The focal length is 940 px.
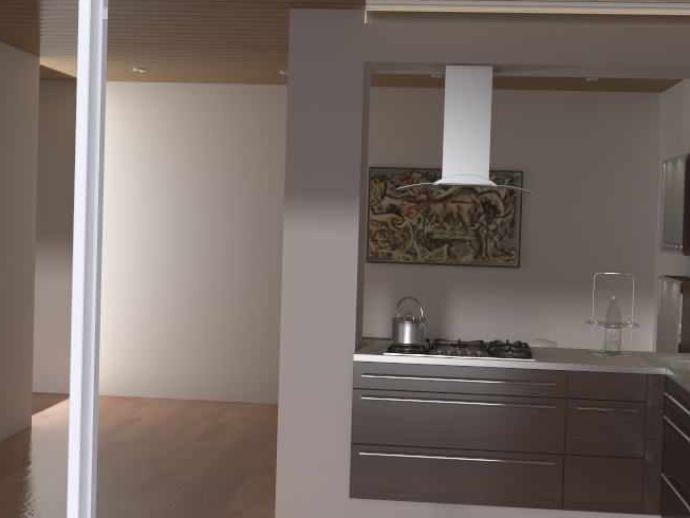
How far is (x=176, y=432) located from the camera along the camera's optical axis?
22.6ft

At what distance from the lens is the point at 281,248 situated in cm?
796

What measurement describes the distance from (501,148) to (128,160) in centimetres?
317

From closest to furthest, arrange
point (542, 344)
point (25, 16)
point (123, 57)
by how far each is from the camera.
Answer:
point (25, 16) < point (542, 344) < point (123, 57)

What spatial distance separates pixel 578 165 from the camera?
764 cm

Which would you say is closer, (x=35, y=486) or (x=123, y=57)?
(x=35, y=486)

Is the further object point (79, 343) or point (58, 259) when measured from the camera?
point (58, 259)

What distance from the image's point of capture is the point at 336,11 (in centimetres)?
489

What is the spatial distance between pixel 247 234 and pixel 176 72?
148cm

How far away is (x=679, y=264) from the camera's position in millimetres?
6149

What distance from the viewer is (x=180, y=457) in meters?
6.23

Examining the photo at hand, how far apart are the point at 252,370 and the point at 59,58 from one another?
2.97 m

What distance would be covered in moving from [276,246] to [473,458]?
358cm

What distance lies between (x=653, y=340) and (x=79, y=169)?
6775 mm

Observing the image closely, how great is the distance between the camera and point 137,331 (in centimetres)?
814

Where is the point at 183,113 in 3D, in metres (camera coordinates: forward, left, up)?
(8.01, 1.37, 1.24)

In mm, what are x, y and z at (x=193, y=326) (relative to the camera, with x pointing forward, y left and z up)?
(8081, 1290, -573)

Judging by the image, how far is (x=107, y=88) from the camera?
807cm

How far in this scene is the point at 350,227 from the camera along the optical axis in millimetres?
4927

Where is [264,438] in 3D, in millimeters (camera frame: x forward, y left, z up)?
(6800, 576, -1288)

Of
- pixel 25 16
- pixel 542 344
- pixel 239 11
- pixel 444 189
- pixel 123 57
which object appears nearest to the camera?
pixel 239 11

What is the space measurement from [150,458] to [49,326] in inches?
99.5

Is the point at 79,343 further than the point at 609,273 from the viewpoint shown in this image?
No
